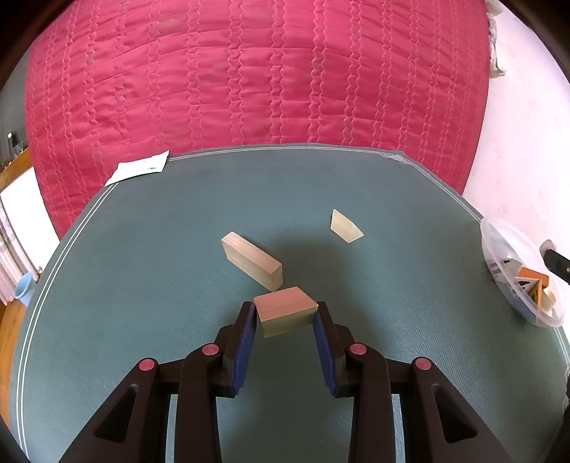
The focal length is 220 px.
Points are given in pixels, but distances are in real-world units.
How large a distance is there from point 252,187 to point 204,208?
8.2cm

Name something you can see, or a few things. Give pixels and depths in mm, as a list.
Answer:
- longer wooden block (252,260): 169 mm
- white paper slip (138,171): 366 mm
- green table (142,285): 176 mm
- wooden wedge (344,226): 225 mm
- red quilted cover (249,71): 380 mm
- small wooden block (285,315): 109 mm

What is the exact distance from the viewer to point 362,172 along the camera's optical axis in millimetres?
386

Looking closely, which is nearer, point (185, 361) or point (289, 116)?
point (185, 361)

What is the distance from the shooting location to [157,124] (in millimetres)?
403

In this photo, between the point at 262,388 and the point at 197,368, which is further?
the point at 262,388

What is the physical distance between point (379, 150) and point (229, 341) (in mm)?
602

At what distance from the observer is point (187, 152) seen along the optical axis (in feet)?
1.451

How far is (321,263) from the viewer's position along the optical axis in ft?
0.682

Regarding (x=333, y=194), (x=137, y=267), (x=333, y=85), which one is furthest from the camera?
(x=333, y=85)

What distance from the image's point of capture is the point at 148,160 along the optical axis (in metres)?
0.401

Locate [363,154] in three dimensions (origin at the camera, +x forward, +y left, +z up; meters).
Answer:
(0.475, -0.186, 0.232)

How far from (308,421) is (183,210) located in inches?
10.77

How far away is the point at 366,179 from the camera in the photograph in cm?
36.1

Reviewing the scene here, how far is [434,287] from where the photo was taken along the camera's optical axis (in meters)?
0.188

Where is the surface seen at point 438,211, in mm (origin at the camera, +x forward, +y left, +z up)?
(306, -258, 67)

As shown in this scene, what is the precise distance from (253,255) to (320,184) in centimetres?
20.7

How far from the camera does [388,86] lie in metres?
0.441
